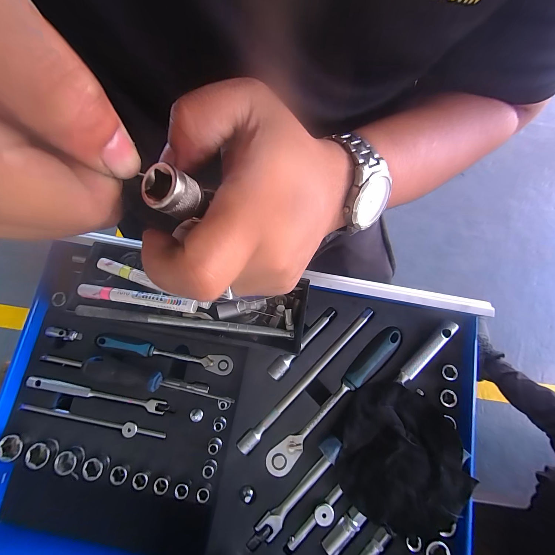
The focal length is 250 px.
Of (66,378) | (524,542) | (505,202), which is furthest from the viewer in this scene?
(505,202)

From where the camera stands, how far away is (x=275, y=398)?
33.0 centimetres

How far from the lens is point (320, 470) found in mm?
309

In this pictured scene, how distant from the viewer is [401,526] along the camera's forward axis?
29.0 centimetres

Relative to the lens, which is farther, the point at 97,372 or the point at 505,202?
the point at 505,202

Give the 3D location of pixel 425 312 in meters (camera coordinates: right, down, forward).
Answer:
(0.204, 0.048, 0.347)

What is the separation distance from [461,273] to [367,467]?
1.30 meters

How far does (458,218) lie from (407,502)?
60.10 inches

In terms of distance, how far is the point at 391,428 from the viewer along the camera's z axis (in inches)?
12.12

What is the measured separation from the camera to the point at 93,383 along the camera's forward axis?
1.077 ft

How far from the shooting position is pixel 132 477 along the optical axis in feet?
1.00

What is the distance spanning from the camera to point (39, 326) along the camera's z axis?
34.5 centimetres

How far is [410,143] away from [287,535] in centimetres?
42.7

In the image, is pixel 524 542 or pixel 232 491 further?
pixel 524 542

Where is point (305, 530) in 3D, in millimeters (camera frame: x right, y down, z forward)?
(33, 299, 297)

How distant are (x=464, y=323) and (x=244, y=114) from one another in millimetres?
376

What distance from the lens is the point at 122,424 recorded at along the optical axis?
32.3 centimetres

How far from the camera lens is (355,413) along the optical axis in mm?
315

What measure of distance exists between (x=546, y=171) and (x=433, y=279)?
0.96 m

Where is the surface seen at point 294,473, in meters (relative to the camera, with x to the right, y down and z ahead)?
(0.021, 0.242, 0.310)

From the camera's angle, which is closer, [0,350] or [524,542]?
[524,542]

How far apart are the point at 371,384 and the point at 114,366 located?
33.1cm

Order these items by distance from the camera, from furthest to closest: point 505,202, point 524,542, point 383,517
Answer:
point 505,202 → point 524,542 → point 383,517
